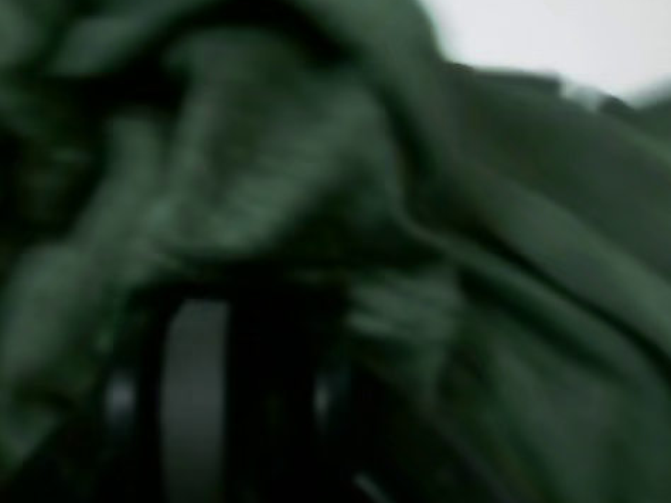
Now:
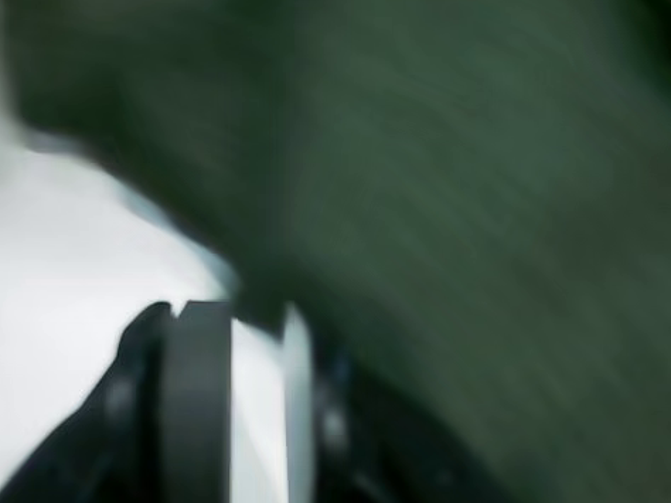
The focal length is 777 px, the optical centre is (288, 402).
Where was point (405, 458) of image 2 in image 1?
on the gripper
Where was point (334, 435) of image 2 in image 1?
on the gripper
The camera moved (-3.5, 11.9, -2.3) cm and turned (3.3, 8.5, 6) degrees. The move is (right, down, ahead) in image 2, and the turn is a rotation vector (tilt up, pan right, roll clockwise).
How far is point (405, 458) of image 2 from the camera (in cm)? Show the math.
Same point in image 1: it moves with the camera, so can't triangulate
Depth ≈ 8.4 cm
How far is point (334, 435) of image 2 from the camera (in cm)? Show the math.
Same point in image 1: it moves with the camera, so can't triangulate
Depth ≈ 8.7 cm
